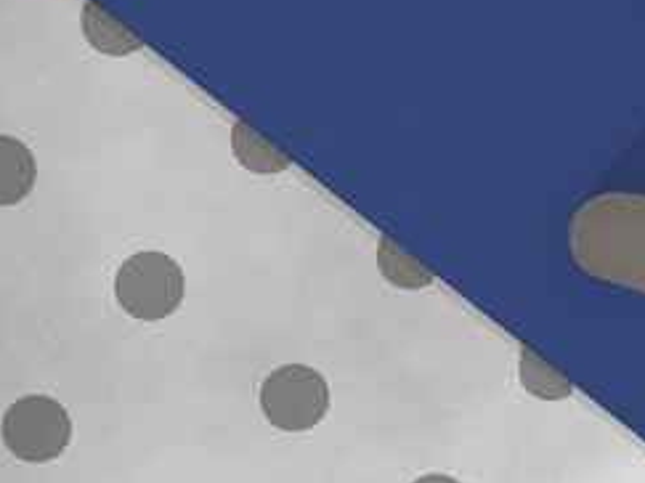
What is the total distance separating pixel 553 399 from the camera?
0.18 m

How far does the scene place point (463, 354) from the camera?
174 millimetres

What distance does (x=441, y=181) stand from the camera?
89.2 centimetres

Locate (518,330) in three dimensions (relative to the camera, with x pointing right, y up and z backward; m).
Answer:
(0.199, -0.091, -0.926)

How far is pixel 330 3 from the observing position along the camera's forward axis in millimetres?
851

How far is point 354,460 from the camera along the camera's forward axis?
173mm

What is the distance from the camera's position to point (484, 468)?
6.98 inches

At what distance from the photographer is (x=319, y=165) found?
34.22 inches

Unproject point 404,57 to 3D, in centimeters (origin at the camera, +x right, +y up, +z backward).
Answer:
(8.1, 18.5, -87.0)

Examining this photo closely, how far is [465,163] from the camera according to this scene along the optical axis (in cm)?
89.4

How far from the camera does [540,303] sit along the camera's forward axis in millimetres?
926

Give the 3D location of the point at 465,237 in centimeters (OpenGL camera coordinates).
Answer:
(14.4, 0.5, -90.4)
